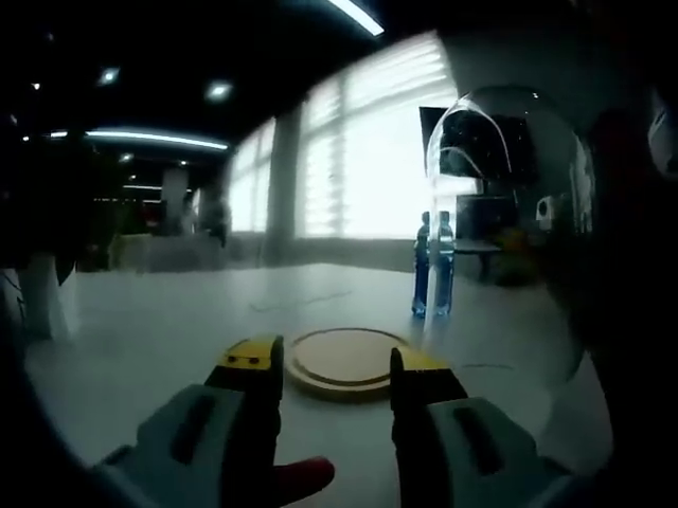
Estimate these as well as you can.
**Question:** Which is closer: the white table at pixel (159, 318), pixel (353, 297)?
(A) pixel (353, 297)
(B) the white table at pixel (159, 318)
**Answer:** B

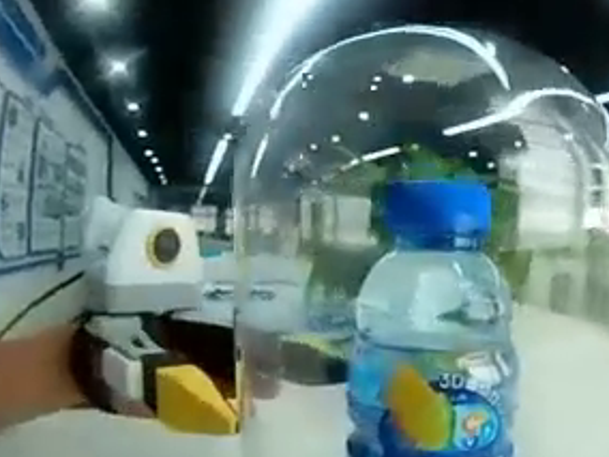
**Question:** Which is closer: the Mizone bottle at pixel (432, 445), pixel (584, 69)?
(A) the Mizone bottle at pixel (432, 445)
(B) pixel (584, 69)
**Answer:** A

